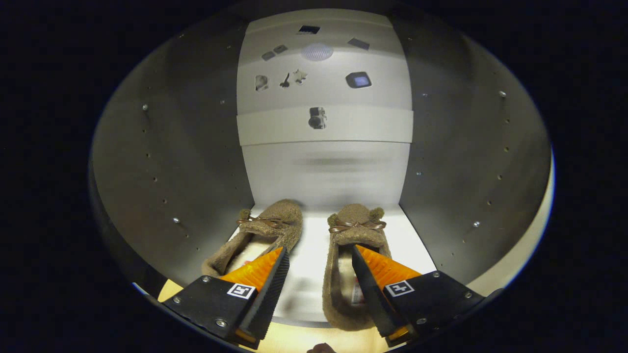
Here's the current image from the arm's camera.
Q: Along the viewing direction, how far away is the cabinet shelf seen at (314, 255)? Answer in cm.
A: Roughly 22.7 cm.
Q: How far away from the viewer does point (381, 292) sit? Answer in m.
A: It's roughly 0.064 m from the lens.
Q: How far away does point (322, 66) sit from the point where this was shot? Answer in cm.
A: 22.2 cm, roughly.
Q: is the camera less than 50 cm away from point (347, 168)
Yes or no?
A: yes
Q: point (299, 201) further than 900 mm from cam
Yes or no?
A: no
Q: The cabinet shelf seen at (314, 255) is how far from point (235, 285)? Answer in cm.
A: roughly 17.9 cm
